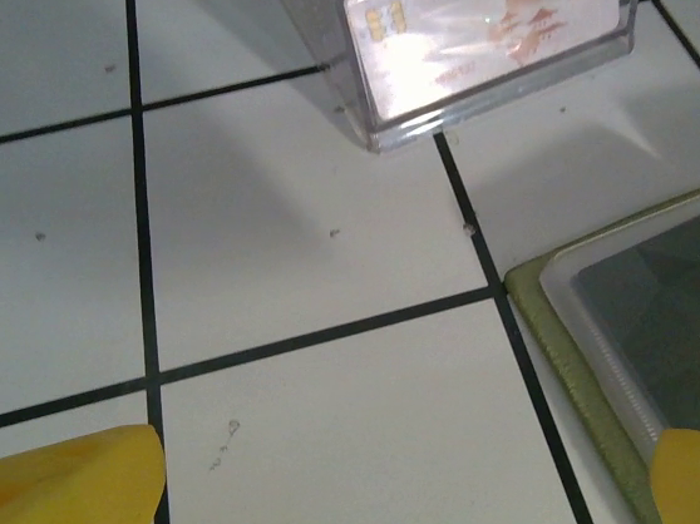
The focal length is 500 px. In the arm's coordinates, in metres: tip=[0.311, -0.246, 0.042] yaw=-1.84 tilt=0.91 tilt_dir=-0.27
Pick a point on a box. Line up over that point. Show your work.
Box: at (422, 50)
Going straight down, the gripper lands at: (405, 467)
Error right in the picture ≈ 0.005 m
Error up in the picture ≈ 0.116 m
Picture right, in the arm's axes = (cos(yaw), sin(yaw)) = (cos(-1.84), sin(-1.84)) = (-0.266, -0.964)
Picture up, in the arm's axes = (-sin(yaw), cos(yaw)) = (0.964, -0.266)
Move = error right × picture right + error up × picture up = 0.005 × (-0.266, -0.964) + 0.116 × (0.964, -0.266) = (0.110, -0.036) m
New position = tip + move = (0.311, -0.246) + (0.110, -0.036) = (0.421, -0.282) m
Length of the move = √(0.110² + (-0.036)²) = 0.116 m
Lined up before moving (within 0.02 m)? 0.116 ≥ 0.02, so no
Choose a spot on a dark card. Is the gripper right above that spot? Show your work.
Dark card: at (698, 306)
Going straight down, the gripper lands at: (405, 467)
Error right in the picture ≈ 0.077 m
Error up in the picture ≈ 0.038 m
Picture right, in the arm's axes = (cos(yaw), sin(yaw)) = (cos(-1.84), sin(-1.84)) = (-0.266, -0.964)
Picture up, in the arm's axes = (-sin(yaw), cos(yaw)) = (0.964, -0.266)
Move = error right × picture right + error up × picture up = 0.077 × (-0.266, -0.964) + 0.038 × (0.964, -0.266) = (0.016, -0.084) m
New position = tip + move = (0.311, -0.246) + (0.016, -0.084) = (0.327, -0.330) m
Length of the move = √(0.016² + (-0.084)²) = 0.086 m
Lined up (within 0.02 m)? 0.086 ≥ 0.02, so no
